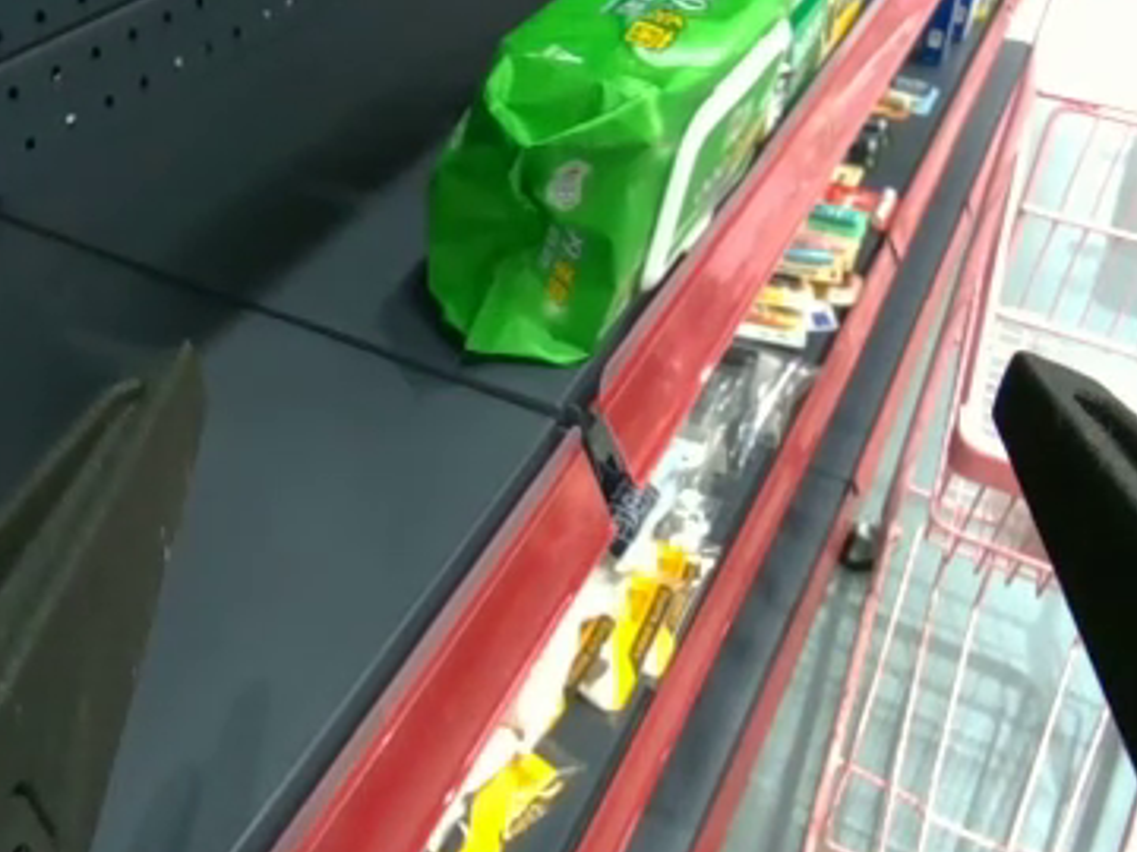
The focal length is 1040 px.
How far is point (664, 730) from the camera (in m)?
0.771
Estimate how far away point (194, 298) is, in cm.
42.9
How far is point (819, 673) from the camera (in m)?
1.324
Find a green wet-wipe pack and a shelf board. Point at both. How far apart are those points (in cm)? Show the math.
Green wet-wipe pack: at (623, 115), depth ≈ 31.1 cm
Shelf board: at (247, 446), depth ≈ 36.1 cm
Gap across the image ≈ 16.1 cm
Depth gap = 36.1 - 31.1 = 5.0 cm
Distance = √(gap across the image² + depth gap²) = √(16.1² + 5.0²) = 16.9 cm
